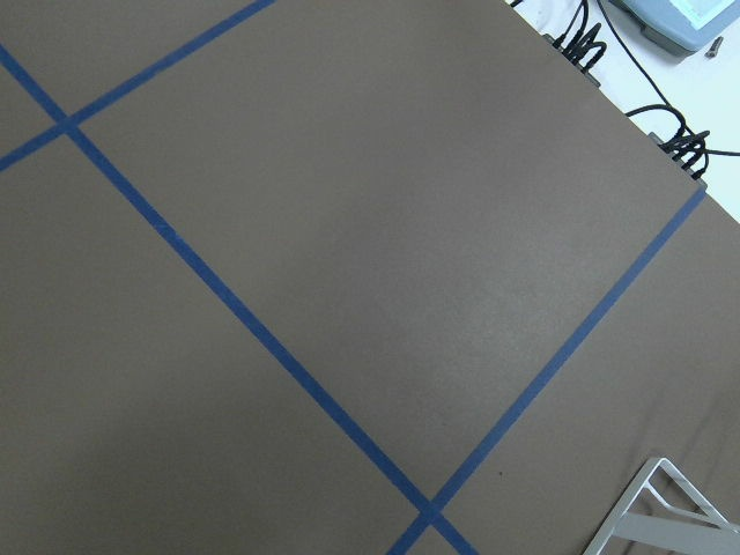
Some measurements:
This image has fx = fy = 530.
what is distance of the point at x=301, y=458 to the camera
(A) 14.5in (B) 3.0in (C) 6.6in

(A)

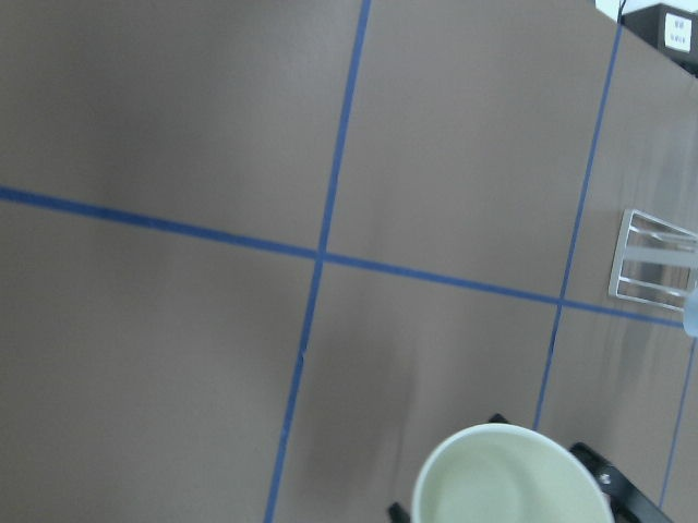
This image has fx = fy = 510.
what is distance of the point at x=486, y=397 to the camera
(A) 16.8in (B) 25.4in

(B)

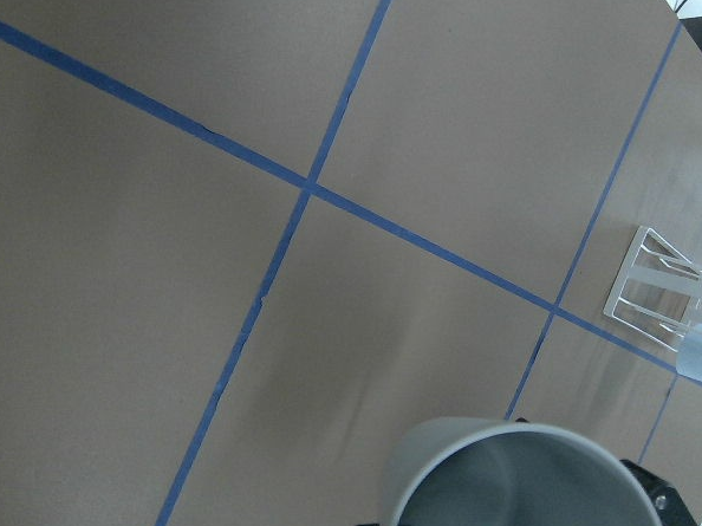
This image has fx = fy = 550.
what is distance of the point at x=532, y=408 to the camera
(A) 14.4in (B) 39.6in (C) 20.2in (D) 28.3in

(D)

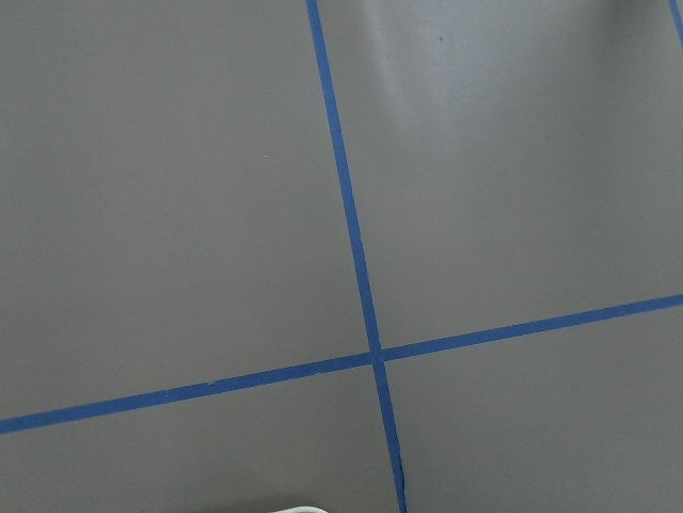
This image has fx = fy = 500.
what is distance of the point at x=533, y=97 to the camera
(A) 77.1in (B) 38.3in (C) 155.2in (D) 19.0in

(D)

